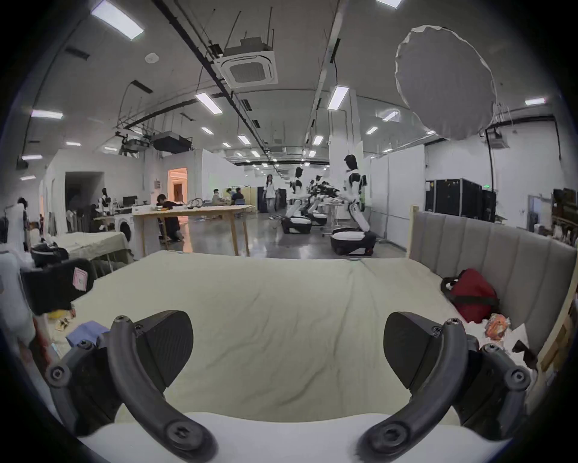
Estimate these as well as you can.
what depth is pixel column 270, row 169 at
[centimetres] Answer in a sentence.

The distance between the lens and pixel column 270, row 169 is 743 centimetres.

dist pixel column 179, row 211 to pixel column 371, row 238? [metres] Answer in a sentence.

From pixel column 179, row 211 to pixel column 371, row 238 it is 2.68 metres.

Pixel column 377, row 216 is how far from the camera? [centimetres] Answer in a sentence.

The range from the camera to pixel column 377, row 216 is 344 centimetres.

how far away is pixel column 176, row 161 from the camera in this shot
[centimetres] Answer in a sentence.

Looking through the camera, pixel column 176, row 161 is about 609 centimetres away.

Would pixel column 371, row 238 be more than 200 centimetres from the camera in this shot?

yes

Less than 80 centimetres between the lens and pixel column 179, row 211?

no

